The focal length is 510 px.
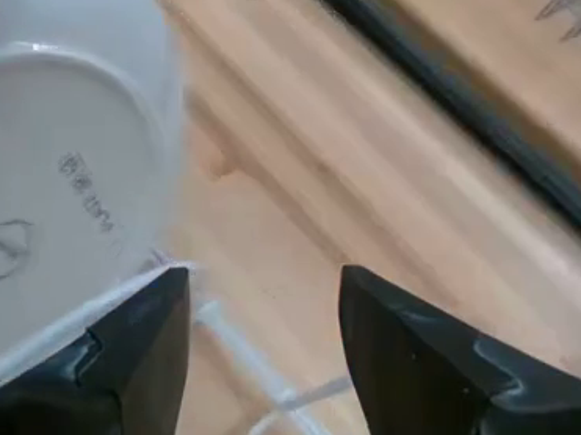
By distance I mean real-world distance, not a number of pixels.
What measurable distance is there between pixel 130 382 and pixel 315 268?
0.308 m

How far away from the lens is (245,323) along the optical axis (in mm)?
330

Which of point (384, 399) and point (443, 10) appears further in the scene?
point (443, 10)

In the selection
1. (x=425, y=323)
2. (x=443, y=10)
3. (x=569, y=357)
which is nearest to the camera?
(x=425, y=323)

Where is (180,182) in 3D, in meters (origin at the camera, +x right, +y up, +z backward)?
(-0.082, 0.026, -0.365)

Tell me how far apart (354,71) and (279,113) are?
0.095 m

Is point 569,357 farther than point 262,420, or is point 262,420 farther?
point 569,357

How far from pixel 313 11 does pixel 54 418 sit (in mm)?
507

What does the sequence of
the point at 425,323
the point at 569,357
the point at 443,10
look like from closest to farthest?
the point at 425,323
the point at 569,357
the point at 443,10

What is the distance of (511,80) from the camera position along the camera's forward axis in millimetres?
534

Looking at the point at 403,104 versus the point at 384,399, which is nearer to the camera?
the point at 384,399

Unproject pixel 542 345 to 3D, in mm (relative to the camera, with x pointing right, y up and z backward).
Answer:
(179, -92, -394)

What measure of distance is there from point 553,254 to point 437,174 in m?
0.110

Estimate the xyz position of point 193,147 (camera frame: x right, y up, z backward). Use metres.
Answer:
(-0.075, 0.054, -0.381)

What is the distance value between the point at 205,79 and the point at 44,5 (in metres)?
0.292

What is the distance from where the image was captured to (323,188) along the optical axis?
1.309 feet

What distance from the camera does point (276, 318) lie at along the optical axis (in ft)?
1.112

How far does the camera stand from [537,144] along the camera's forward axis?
48.8 centimetres

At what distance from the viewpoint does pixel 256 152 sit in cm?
39.7

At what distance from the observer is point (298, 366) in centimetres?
32.8

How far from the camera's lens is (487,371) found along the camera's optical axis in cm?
6.6

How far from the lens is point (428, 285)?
0.387 m

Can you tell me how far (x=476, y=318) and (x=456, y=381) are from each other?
13.41 inches
